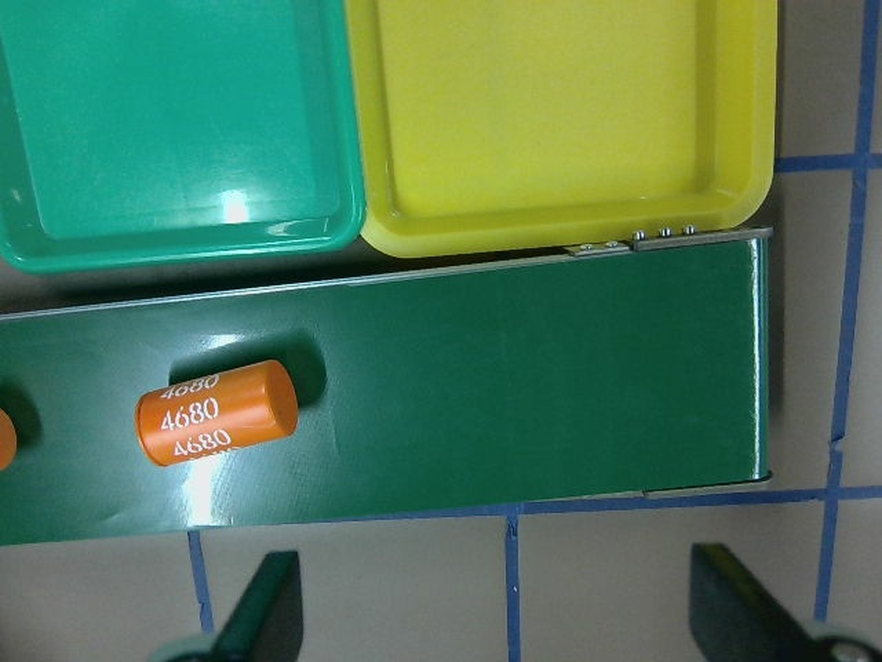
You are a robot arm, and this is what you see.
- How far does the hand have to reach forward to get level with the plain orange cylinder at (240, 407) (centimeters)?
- 20 centimeters.
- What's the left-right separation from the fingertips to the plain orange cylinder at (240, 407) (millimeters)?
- Left: 129 millimeters.
